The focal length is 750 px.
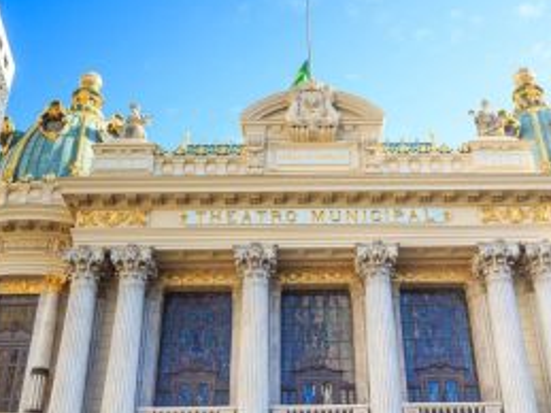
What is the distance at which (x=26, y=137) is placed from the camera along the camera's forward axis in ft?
101

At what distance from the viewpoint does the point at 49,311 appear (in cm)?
2528

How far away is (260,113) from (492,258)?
33.5 feet

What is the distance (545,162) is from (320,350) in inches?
433

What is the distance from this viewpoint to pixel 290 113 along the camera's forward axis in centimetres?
2812

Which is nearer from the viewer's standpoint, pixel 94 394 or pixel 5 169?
pixel 94 394

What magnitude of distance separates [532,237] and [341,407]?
8666 millimetres

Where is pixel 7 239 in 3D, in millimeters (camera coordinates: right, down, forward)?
(-9390, 1175, 26800)

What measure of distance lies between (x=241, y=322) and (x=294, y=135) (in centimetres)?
756

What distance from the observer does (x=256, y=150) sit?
2730 centimetres

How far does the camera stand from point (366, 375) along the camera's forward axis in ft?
76.9

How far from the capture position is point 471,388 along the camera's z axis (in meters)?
23.7

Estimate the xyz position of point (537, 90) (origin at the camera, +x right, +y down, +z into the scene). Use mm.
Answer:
(11222, -4954, 31886)

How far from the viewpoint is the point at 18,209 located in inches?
1049

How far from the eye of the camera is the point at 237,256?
80.8 ft

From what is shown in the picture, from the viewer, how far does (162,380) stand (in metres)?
24.1

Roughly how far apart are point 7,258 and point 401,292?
44.8ft

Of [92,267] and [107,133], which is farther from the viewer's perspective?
[107,133]

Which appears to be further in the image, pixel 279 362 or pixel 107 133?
pixel 107 133

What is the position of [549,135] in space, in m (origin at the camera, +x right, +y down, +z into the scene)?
(11.09, -2.87, 29.96)

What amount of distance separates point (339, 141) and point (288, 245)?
5063 millimetres
